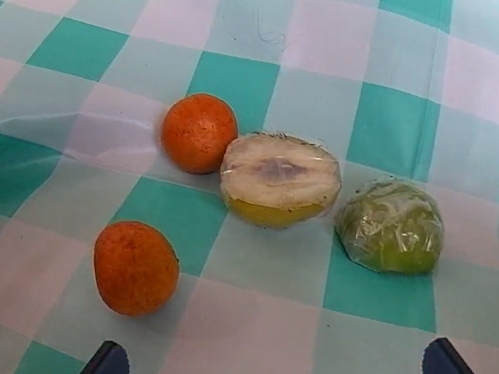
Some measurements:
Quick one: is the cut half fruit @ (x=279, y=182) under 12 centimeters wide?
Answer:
yes
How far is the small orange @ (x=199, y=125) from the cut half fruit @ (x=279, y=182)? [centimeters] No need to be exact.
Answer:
The distance from the small orange @ (x=199, y=125) to the cut half fruit @ (x=279, y=182) is 6 centimeters.
